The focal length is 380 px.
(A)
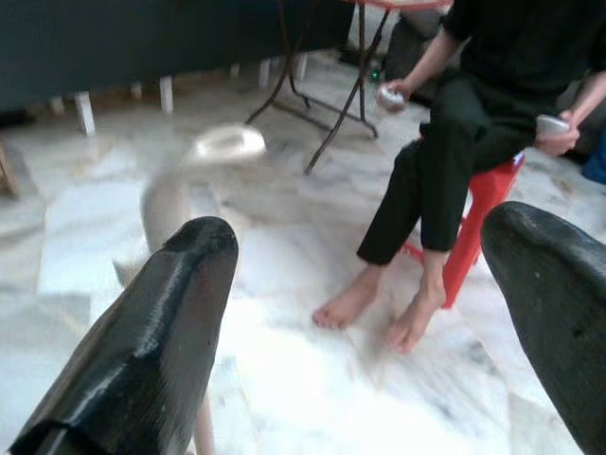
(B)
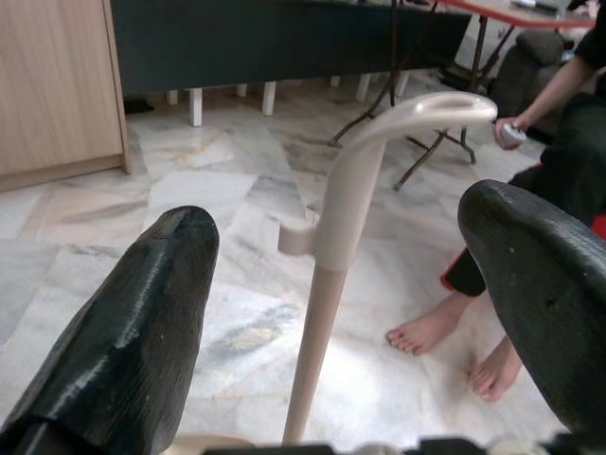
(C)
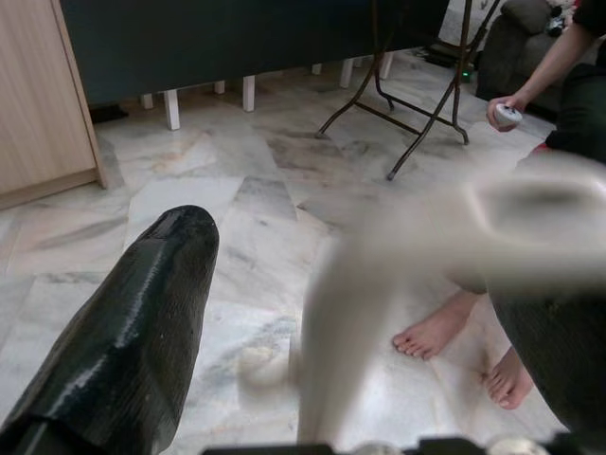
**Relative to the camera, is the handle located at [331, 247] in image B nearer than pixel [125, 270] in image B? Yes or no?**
no

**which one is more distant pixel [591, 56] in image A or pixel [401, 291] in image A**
pixel [401, 291] in image A

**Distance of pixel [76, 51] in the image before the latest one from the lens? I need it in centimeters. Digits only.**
102.6

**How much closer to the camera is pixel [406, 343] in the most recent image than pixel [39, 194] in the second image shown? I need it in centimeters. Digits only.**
24.8

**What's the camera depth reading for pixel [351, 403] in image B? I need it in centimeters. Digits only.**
83.3

